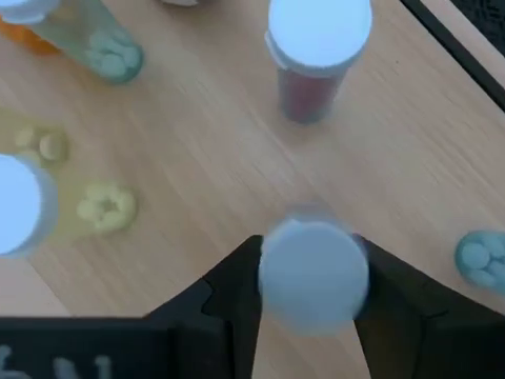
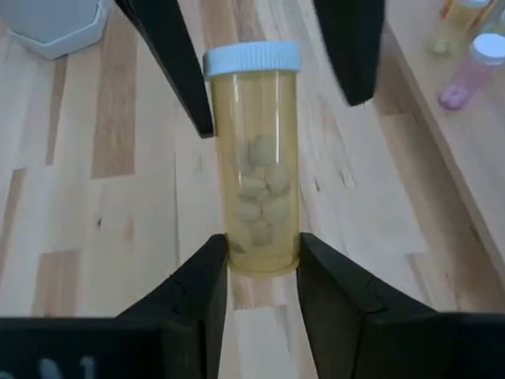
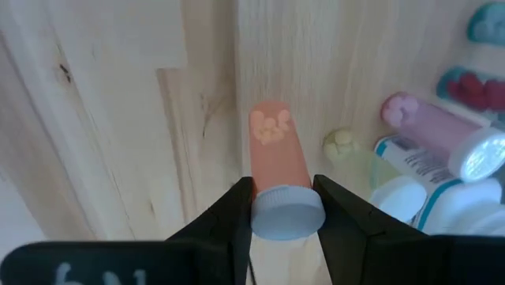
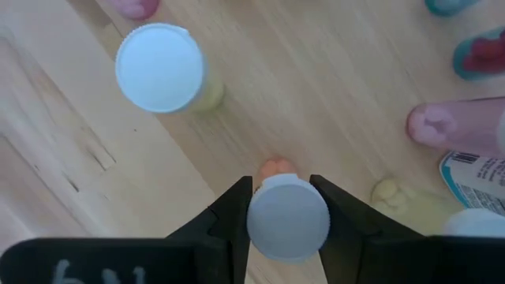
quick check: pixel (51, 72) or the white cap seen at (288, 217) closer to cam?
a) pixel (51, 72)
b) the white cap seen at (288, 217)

b

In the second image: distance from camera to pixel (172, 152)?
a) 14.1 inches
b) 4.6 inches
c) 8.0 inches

a

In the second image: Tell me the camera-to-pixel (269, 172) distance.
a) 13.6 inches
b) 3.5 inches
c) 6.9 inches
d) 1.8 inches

b

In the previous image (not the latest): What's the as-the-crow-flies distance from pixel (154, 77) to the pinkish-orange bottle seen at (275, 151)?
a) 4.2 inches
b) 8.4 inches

a

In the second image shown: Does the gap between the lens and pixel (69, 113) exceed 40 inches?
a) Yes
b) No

b

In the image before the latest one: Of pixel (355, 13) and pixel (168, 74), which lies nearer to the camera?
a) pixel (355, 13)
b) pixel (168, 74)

a

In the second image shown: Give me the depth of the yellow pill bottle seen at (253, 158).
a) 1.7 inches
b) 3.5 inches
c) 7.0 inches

b

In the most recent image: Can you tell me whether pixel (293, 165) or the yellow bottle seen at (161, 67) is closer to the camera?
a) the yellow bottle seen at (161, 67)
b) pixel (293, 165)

a

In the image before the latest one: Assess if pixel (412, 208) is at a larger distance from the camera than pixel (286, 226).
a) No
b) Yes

b

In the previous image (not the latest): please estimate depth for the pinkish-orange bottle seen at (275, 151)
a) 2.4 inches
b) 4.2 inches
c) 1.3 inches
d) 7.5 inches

b

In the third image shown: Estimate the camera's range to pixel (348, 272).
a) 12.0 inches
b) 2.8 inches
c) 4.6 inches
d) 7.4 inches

b

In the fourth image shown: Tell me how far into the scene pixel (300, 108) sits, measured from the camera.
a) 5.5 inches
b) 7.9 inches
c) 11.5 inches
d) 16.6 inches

a

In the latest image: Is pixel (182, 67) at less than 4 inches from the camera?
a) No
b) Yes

b

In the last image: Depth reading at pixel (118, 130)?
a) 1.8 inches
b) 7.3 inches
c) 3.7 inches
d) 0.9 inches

b

